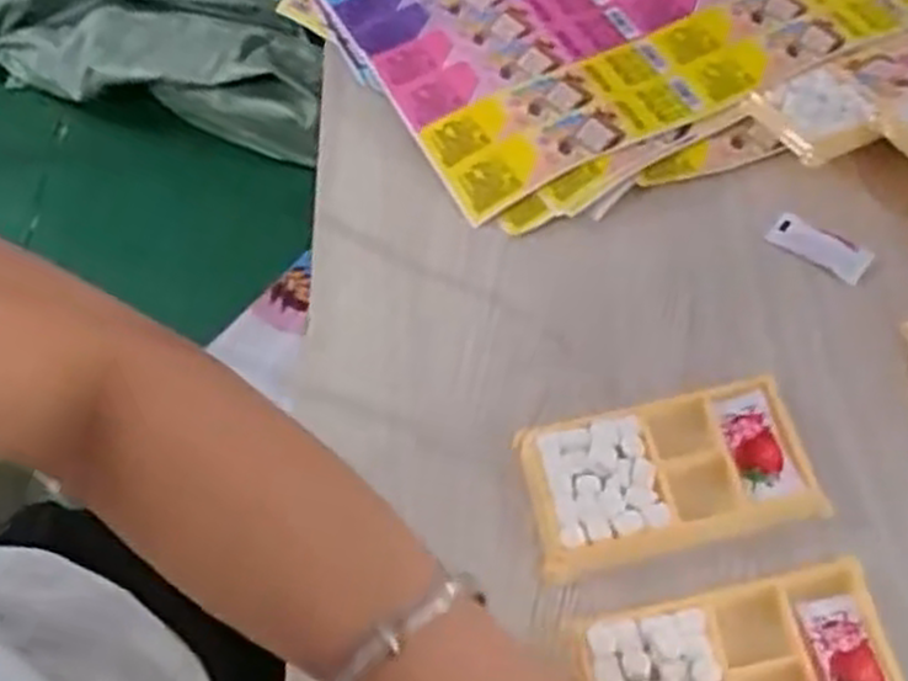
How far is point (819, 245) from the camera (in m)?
0.541
